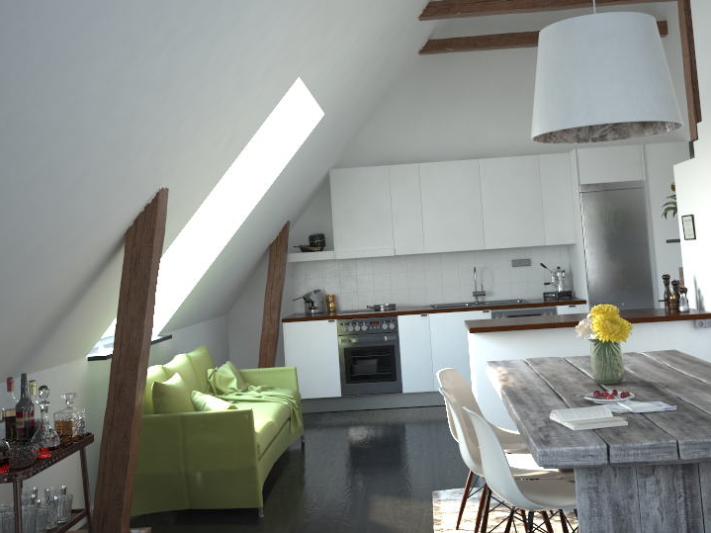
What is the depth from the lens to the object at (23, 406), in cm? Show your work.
Edges: (22, 373), (25, 440)
Real size across the view ≈ 28.7 cm
Size in the image = √((25 − 22)² + (440 − 373)²) = 67 px
Focal length ≈ 880 px
Distance = focal length × real size / size in the image = 880 × 28.7 / 67 = 377.0 cm
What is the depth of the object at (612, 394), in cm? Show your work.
Edges: (586, 396), (633, 395)
Real size across the view ≈ 19.3 cm
Size in the image = √((633 − 586)² + (396 − 395)²) = 47 px
Distance = focal length × real size / size in the image = 880 × 19.3 / 47 = 361.4 cm
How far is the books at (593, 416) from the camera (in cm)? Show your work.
Edges: (549, 415), (627, 424)
Real size across the view ≈ 29.0 cm
Size in the image = √((627 − 549)² + (424 − 415)²) = 79 px
Distance = focal length × real size / size in the image = 880 × 29.0 / 79 = 323.0 cm
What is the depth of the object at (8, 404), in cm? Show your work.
Edges: (10, 377), (8, 440)
Real size across the view ≈ 27.8 cm
Size in the image = √((10 − 8)² + (440 − 377)²) = 63 px
Distance = focal length × real size / size in the image = 880 × 27.8 / 63 = 388.3 cm
